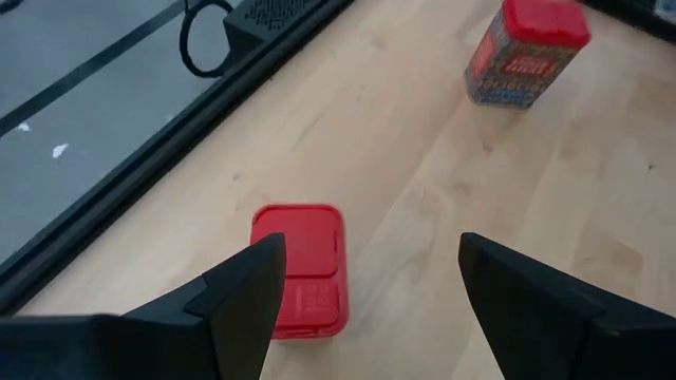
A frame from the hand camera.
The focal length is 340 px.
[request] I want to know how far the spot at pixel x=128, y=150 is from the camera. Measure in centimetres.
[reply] 120.9 cm or so.
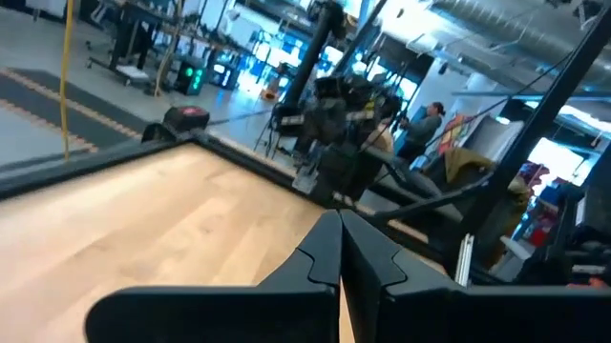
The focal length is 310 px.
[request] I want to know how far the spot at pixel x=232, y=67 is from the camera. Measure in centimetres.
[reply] 503.4 cm or so.
